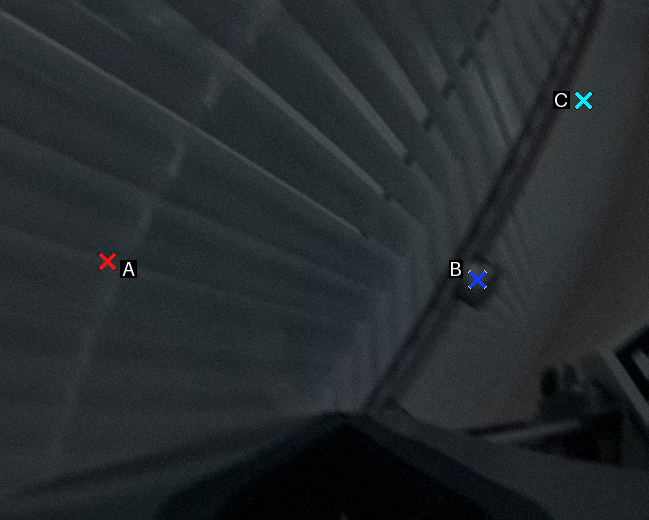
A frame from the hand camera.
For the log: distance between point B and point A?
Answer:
I'd say 18.7 cm.
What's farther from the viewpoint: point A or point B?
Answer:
Looks like point B.
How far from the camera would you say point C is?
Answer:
It's 36.3 cm away.
